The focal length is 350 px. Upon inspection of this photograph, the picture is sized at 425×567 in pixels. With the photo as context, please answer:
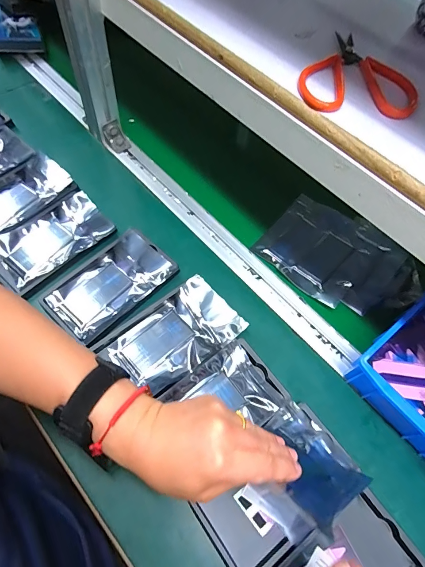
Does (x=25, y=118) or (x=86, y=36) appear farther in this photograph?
(x=25, y=118)

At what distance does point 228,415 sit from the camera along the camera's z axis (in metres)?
0.270

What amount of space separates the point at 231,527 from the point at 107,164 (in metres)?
0.516

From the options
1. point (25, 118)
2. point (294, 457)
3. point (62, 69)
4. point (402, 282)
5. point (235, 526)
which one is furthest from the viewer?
point (62, 69)

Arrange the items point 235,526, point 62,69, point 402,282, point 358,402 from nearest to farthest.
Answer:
1. point 235,526
2. point 358,402
3. point 402,282
4. point 62,69

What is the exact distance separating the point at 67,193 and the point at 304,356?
15.58 inches

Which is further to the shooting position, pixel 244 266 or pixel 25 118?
pixel 25 118

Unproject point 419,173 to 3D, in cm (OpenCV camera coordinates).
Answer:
(16.0, -8.5, 27.4)

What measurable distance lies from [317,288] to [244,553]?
30.9 centimetres

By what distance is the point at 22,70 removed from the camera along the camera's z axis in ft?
2.134

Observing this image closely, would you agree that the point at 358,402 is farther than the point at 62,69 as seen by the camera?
No

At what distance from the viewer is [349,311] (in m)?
0.466

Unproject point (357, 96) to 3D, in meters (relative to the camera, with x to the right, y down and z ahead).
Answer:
(0.128, -0.165, 0.314)

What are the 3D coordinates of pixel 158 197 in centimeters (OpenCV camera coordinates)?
(-8.3, -13.3, 54.2)

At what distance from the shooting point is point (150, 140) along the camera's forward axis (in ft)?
2.103

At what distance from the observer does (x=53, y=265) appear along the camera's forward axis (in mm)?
452

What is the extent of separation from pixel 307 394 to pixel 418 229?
21.8 cm

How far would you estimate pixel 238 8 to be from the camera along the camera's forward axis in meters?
0.561

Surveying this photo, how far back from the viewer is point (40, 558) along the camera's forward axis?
0.256 meters

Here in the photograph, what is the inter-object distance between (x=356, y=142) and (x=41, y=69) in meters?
0.642

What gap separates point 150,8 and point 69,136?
0.895 feet

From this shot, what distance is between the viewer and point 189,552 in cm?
33.1

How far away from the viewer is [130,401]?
281 mm
